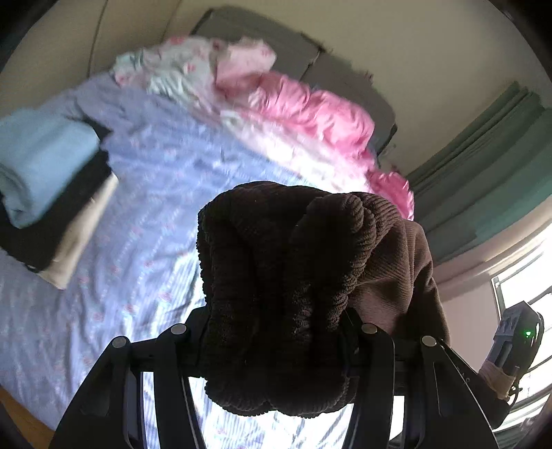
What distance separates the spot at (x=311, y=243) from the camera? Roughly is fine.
8 cm
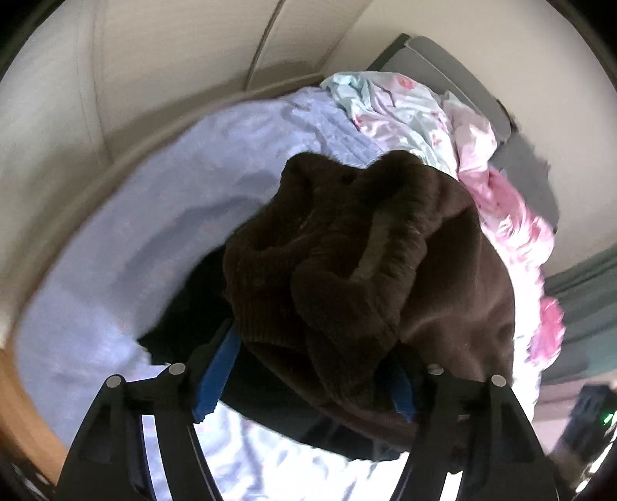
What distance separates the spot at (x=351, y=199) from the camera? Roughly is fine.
10 cm
